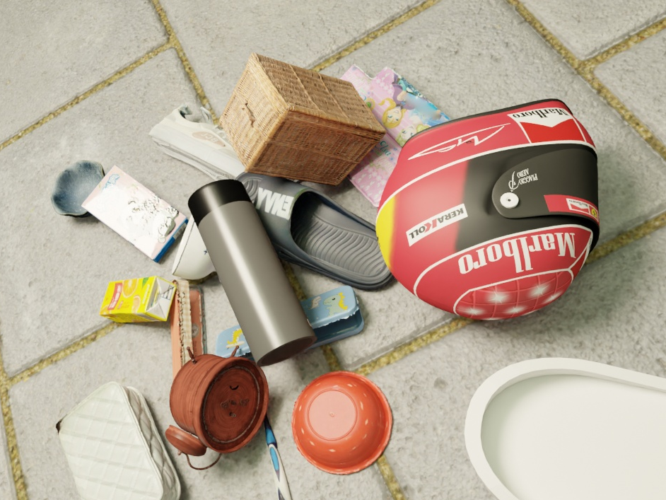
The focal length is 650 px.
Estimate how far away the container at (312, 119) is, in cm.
88.1
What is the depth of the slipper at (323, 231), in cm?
88.9
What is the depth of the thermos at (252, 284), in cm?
84.6
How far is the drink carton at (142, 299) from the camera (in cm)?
96.6
